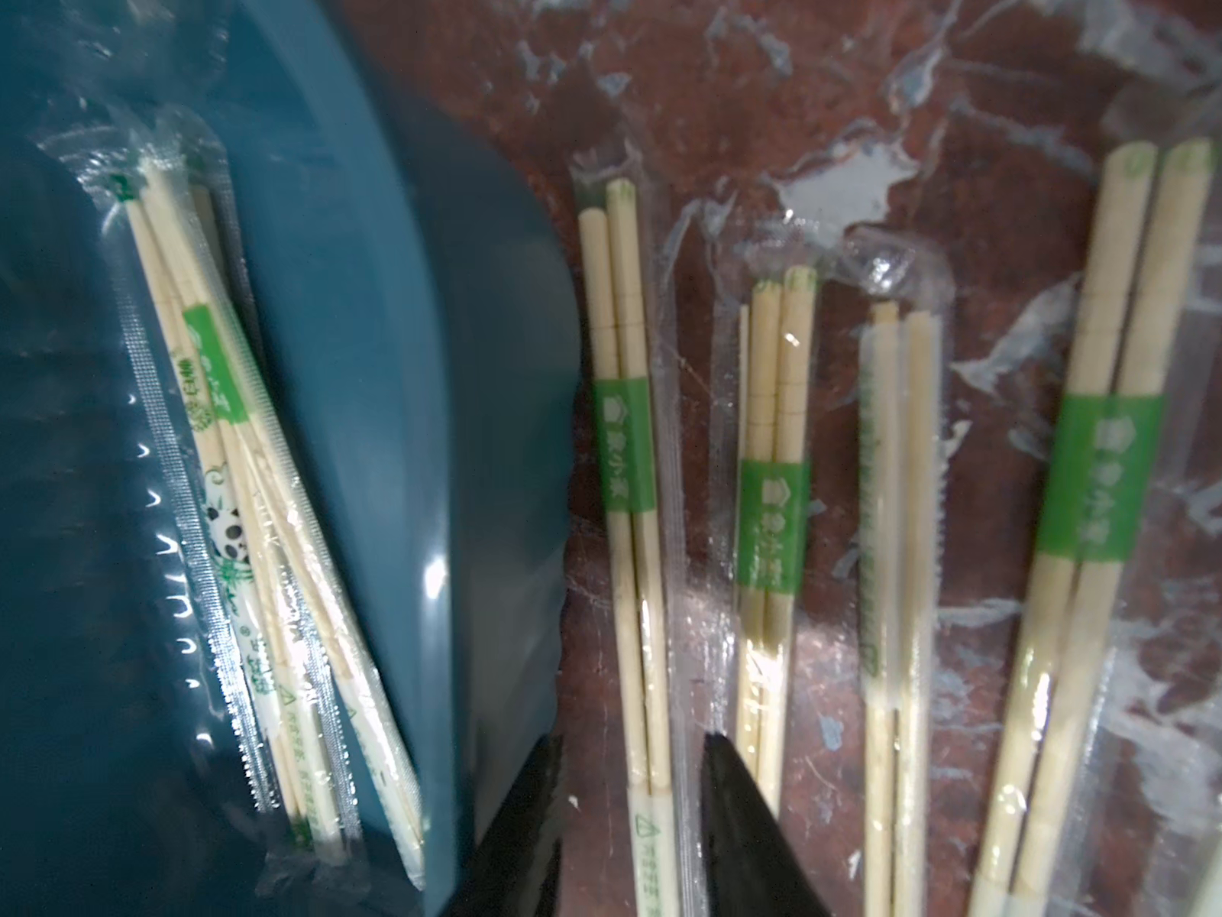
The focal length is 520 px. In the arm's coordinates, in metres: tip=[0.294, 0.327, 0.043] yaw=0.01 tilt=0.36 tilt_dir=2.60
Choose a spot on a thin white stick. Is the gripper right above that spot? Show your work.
Thin white stick: pixel (1132, 160)
Where the gripper would land: (676, 647)
Offset right in the picture ≈ 0.068 m
Offset up in the picture ≈ 0.094 m
Picture right, in the arm's axes = (cos(yaw), sin(yaw)) = (cos(0.01), sin(0.01)) = (1.000, 0.010)
Picture up, in the arm's axes = (-sin(yaw), cos(yaw)) = (-0.010, 1.000)
Move = offset right × picture right + offset up × picture up = 0.068 × (1.000, 0.010) + 0.094 × (-0.010, 1.000) = (0.067, 0.095) m
New position = tip + move = (0.294, 0.327) + (0.067, 0.095) = (0.361, 0.422) m
Length of the move = √(0.067² + 0.095²) = 0.116 m
Lined up (within 0.02 m)? 0.116 ≥ 0.02, so no
